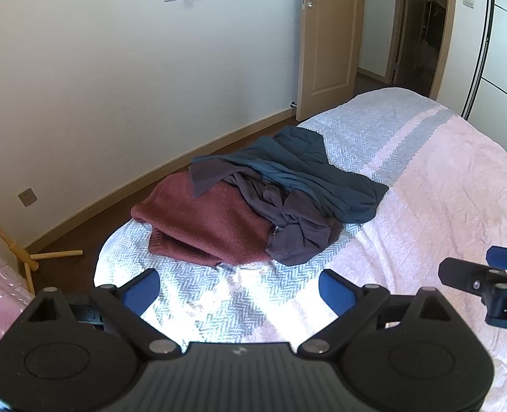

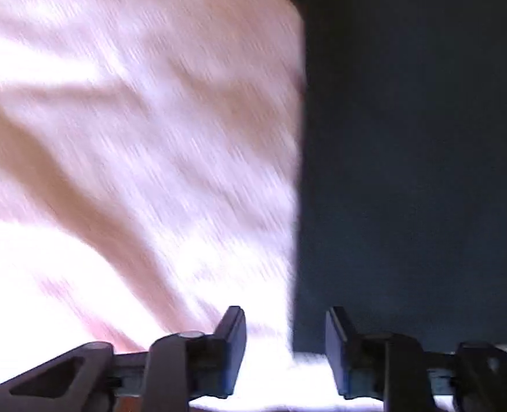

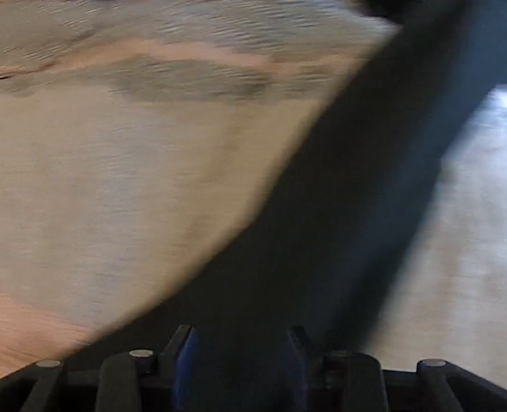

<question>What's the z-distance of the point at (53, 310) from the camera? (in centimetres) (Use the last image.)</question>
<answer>25.1 cm</answer>
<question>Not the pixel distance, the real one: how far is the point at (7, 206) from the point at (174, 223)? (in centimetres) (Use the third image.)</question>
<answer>15.0 cm</answer>
